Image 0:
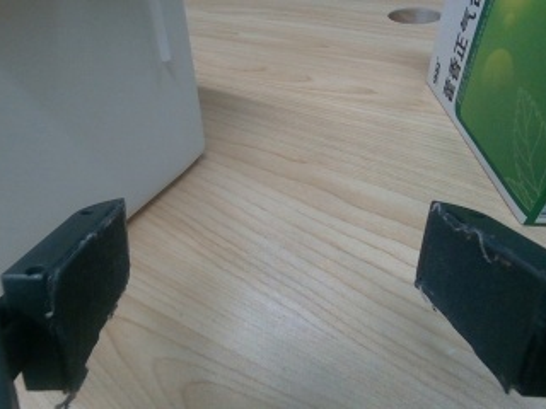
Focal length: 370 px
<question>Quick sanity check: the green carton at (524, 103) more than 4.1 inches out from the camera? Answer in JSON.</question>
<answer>{"value": true}</answer>
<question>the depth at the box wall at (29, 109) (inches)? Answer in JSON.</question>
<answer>{"value_in": 4.6}</answer>
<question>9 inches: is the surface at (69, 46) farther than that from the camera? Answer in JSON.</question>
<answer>{"value": false}</answer>
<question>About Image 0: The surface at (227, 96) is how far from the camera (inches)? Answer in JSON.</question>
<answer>{"value_in": 10.9}</answer>
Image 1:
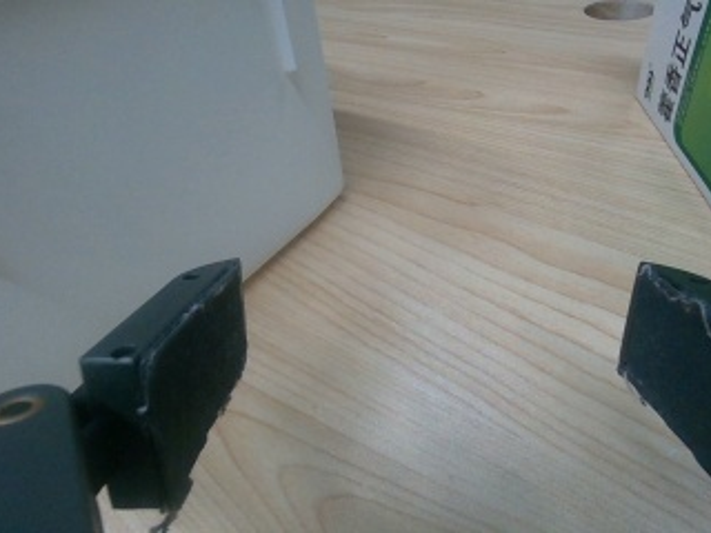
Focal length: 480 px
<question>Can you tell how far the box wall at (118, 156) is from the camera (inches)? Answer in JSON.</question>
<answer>{"value_in": 5.1}</answer>
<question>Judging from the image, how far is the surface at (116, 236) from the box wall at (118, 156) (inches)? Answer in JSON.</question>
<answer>{"value_in": 0.9}</answer>
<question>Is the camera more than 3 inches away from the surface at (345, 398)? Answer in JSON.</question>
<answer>{"value": true}</answer>
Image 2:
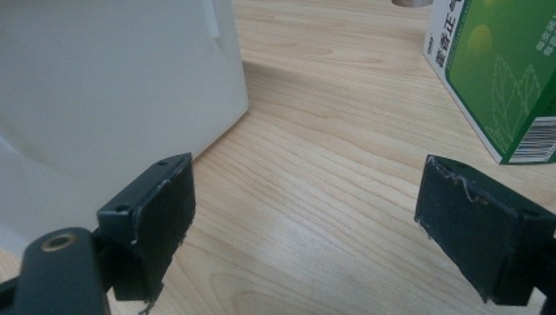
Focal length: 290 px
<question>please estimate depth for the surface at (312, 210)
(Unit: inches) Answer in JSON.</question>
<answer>{"value_in": 6.0}</answer>
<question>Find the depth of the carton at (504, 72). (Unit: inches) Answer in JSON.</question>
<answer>{"value_in": 5.9}</answer>
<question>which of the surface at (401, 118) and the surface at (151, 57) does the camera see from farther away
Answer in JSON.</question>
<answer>{"value": "surface at (401, 118)"}</answer>
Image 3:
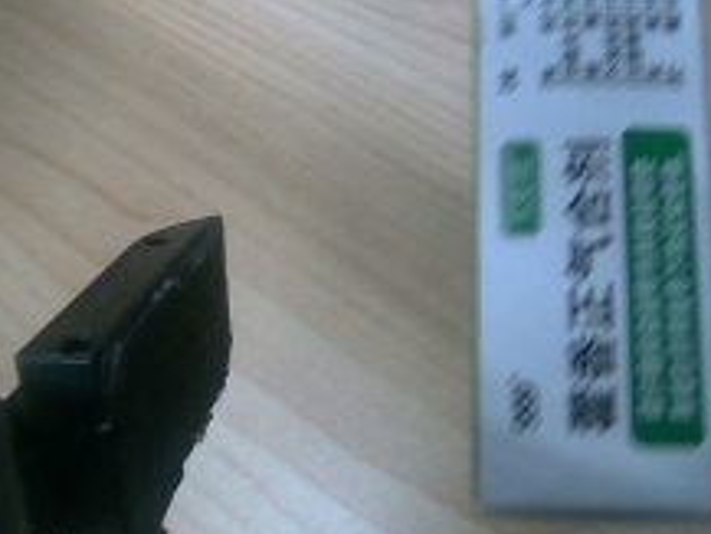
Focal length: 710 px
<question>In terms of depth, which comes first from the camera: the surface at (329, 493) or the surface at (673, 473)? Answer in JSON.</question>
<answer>{"value": "surface at (673, 473)"}</answer>
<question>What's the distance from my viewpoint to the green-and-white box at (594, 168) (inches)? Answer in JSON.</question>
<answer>{"value_in": 3.2}</answer>
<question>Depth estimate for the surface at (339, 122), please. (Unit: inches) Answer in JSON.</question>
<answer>{"value_in": 7.3}</answer>
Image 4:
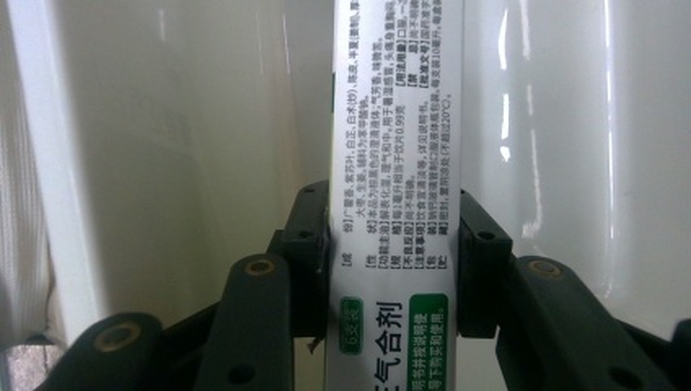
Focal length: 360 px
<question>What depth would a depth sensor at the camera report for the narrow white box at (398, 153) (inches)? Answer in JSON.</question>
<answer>{"value_in": 3.1}</answer>
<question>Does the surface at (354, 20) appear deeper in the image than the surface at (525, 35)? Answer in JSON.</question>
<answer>{"value": false}</answer>
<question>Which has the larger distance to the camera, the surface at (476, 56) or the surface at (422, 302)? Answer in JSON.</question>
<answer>{"value": "surface at (476, 56)"}</answer>
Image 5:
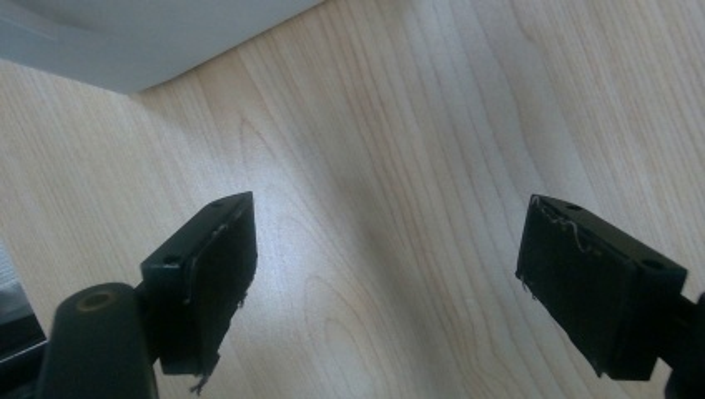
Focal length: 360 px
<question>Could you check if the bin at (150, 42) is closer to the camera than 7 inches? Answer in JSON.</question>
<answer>{"value": true}</answer>
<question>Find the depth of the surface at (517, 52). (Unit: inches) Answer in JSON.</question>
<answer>{"value_in": 6.1}</answer>
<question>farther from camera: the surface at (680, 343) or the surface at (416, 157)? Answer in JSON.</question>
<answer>{"value": "surface at (416, 157)"}</answer>
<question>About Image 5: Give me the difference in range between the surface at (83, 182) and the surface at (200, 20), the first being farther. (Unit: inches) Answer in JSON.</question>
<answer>{"value_in": 1.6}</answer>
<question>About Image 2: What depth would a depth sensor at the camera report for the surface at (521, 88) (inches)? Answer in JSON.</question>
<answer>{"value_in": 5.4}</answer>
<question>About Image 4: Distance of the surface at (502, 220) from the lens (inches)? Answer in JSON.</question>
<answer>{"value_in": 7.1}</answer>
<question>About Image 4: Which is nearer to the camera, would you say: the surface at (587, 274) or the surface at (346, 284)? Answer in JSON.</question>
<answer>{"value": "surface at (346, 284)"}</answer>
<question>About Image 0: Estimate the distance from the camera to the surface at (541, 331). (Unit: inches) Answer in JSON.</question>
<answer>{"value_in": 2.6}</answer>
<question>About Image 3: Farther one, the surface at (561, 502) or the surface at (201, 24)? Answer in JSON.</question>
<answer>{"value": "surface at (201, 24)"}</answer>
